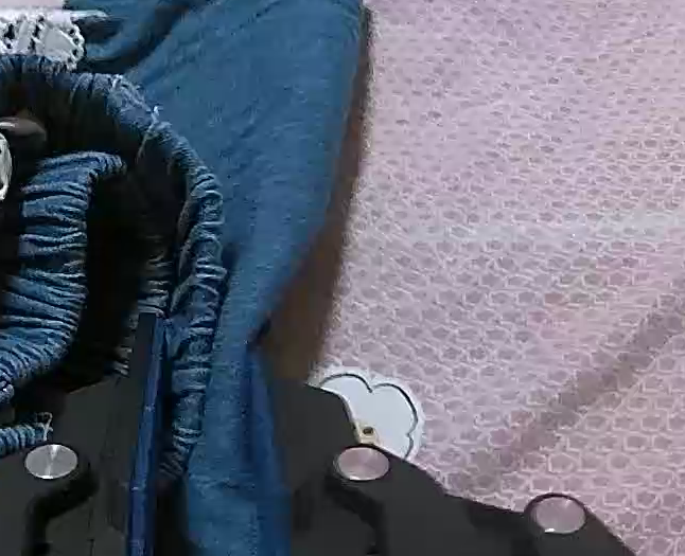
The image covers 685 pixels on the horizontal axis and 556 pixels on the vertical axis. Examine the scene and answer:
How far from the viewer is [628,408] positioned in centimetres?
12.3

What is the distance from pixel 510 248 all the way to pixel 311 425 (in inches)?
2.99

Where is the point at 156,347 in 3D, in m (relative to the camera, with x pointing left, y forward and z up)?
(0.029, 0.102, -0.012)

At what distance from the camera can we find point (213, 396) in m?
0.115

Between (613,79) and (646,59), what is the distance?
0.048ft

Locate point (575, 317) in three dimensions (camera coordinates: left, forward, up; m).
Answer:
(-0.051, 0.136, -0.010)

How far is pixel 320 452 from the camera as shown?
0.090 metres

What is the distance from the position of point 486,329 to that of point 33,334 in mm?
92

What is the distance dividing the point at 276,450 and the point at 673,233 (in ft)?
0.356

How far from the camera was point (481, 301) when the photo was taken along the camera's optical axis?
0.144 metres

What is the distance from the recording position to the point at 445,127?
0.572 ft

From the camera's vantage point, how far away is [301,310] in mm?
152

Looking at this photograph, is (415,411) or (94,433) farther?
(415,411)

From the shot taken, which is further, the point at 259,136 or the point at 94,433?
the point at 259,136

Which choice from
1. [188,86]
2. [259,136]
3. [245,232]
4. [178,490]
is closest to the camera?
[178,490]

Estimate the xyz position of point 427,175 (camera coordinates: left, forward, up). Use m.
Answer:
(-0.022, 0.167, 0.026)

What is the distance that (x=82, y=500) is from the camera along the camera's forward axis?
0.239 ft

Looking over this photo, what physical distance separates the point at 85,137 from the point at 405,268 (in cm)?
7.8

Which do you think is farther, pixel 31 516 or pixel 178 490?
pixel 178 490

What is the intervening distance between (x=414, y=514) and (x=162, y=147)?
0.079m

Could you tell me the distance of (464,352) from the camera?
13.8cm

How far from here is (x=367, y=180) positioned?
0.556 ft

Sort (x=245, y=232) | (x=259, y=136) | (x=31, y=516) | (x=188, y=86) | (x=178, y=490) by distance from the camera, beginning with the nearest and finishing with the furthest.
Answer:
(x=31, y=516) → (x=178, y=490) → (x=245, y=232) → (x=259, y=136) → (x=188, y=86)
